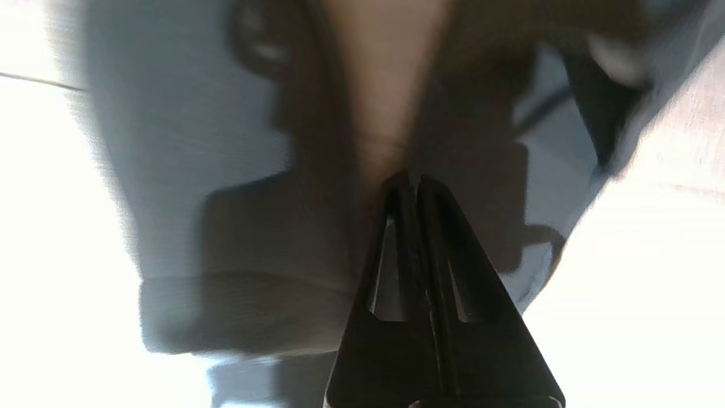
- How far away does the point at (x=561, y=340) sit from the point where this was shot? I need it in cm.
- 21.1 cm
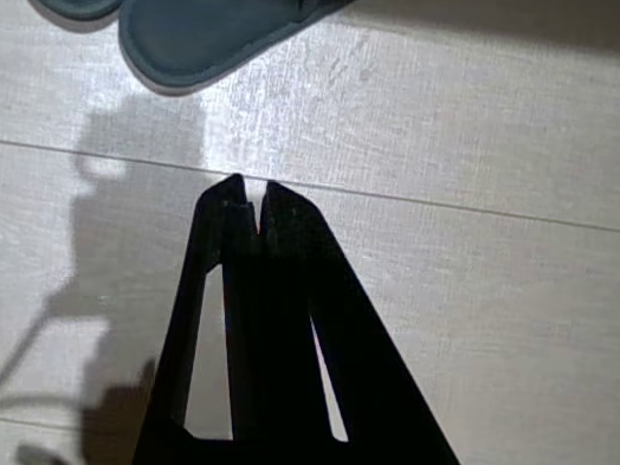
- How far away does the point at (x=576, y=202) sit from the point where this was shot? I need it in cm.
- 58.3 cm
